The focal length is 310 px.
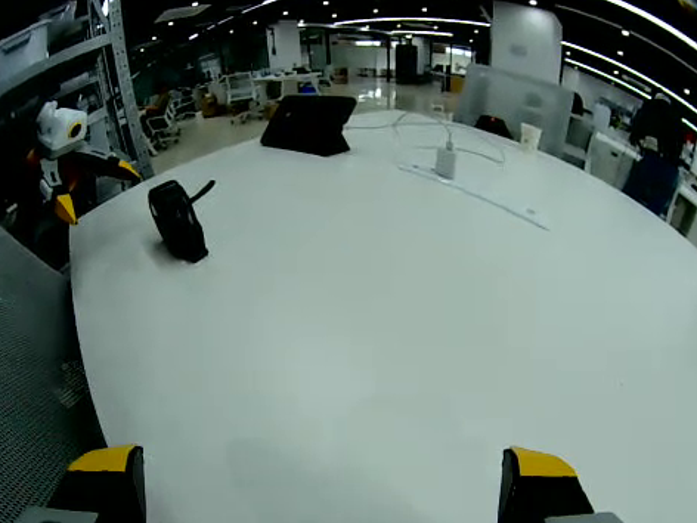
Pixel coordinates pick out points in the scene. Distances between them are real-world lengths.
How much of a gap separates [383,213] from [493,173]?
29.6 cm

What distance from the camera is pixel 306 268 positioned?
1.060 ft

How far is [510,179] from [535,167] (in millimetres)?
162

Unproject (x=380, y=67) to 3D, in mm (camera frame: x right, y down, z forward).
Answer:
(671, -3741, 5164)

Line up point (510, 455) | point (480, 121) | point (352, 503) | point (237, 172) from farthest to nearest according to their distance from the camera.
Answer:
point (480, 121) > point (237, 172) > point (352, 503) > point (510, 455)

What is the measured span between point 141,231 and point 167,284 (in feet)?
0.54

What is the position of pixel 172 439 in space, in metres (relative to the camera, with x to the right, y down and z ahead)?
(-0.127, 0.127, 0.173)

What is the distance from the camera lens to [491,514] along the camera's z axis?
0.14 metres

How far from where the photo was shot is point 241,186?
0.49 meters

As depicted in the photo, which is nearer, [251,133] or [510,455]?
[510,455]

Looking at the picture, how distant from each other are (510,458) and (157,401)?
0.796ft

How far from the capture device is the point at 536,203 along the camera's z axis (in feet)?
1.53

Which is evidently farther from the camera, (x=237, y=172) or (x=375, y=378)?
(x=237, y=172)

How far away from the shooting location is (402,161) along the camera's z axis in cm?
56.3

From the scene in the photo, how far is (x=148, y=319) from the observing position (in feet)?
0.87

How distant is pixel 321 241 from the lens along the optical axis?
0.36 m

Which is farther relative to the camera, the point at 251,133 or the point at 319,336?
the point at 251,133

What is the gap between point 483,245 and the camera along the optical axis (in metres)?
0.36

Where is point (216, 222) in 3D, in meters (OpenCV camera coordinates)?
(-0.180, -0.057, 0.402)

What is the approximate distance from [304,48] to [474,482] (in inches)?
250.23

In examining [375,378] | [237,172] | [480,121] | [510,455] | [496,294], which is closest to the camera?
[510,455]

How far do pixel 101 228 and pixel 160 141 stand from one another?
3863mm

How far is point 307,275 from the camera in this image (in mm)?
313
